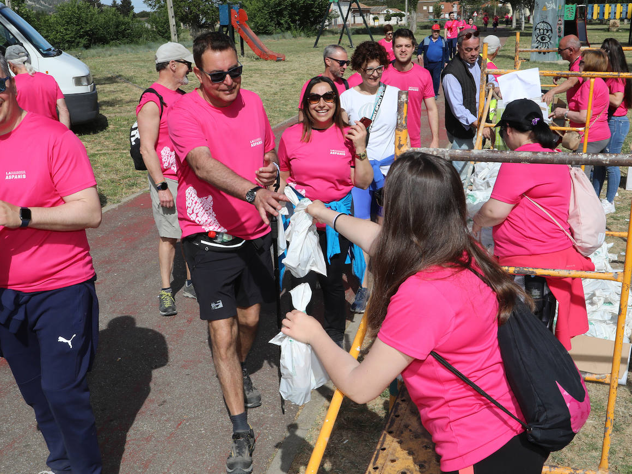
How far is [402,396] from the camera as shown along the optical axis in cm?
333

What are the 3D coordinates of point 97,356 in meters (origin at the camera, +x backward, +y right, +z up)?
(-4.46, -1.67, -0.92)

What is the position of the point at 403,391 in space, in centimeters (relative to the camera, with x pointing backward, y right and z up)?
(-338, 50, -89)

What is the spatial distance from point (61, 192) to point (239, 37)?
30.7 meters

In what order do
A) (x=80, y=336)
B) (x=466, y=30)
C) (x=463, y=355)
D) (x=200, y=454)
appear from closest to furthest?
(x=463, y=355), (x=80, y=336), (x=200, y=454), (x=466, y=30)

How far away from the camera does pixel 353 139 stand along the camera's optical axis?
366cm

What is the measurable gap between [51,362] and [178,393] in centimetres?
133

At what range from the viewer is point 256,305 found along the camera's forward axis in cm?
370

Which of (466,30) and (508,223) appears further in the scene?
(466,30)

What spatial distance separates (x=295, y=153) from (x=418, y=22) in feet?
264

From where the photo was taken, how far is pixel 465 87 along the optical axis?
6.45m

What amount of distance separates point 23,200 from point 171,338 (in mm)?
2224

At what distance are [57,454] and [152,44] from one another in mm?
36243

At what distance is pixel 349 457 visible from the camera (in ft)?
10.7

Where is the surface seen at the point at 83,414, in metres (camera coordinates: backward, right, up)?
(-2.86, -1.14, -0.87)

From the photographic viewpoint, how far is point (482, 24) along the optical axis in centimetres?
7789

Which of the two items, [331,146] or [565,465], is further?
[331,146]

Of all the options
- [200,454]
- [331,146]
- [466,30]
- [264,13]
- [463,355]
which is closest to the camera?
[463,355]

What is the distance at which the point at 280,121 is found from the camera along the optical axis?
13.2 meters

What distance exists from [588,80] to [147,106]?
16.7ft

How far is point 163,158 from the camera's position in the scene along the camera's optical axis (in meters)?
4.93

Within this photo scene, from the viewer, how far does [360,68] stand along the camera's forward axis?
5235mm

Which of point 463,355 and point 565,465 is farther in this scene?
point 565,465
